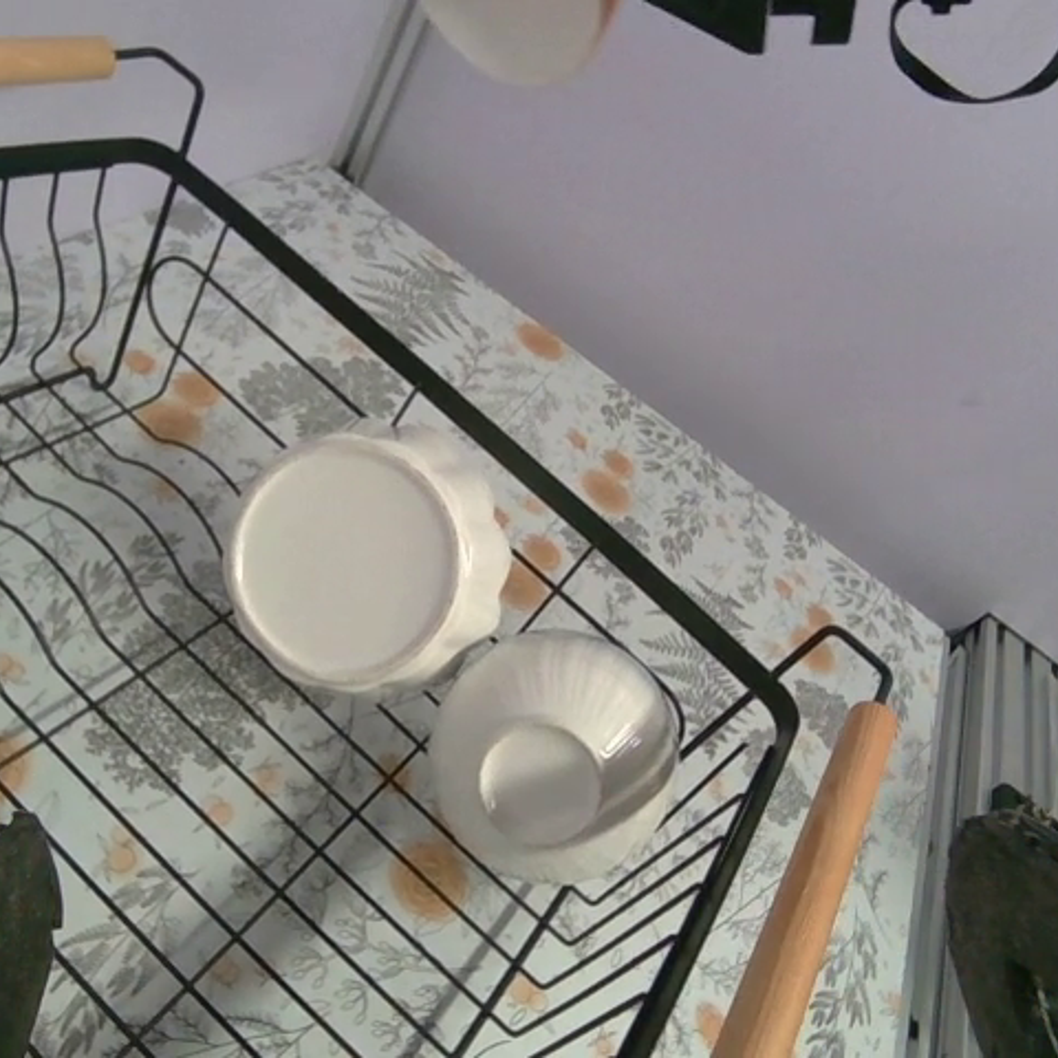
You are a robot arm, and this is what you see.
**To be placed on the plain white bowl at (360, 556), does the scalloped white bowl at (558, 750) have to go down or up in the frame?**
Up

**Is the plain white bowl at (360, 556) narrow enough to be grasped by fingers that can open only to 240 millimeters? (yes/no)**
Yes

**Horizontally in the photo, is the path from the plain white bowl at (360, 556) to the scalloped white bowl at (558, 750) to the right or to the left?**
Right

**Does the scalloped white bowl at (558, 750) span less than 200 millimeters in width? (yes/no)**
Yes

